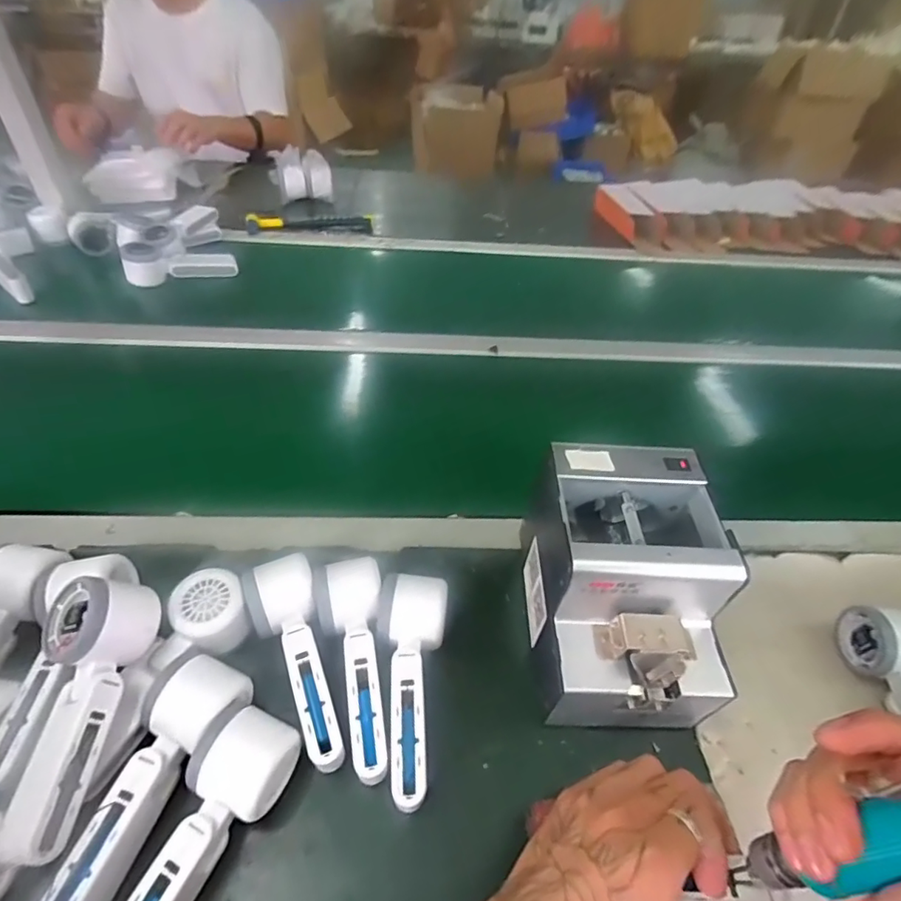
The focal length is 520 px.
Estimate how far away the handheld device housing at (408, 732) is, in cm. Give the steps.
Endpoints: (412, 574), (412, 812)
Physical size ≈ 18.4 cm
Size in pixels = 812 - 574 = 238 px
Depth = focal length · physical size / size in pixels = 520 · 18.4 / 238 = 40.2 cm
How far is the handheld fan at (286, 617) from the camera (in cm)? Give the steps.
Endpoints: (282, 556), (324, 773)
Physical size ≈ 17.3 cm
Size in pixels = √((324 - 282)² + (773 - 556)²) = 221 px
Depth = focal length · physical size / size in pixels = 520 · 17.3 / 221 = 40.7 cm
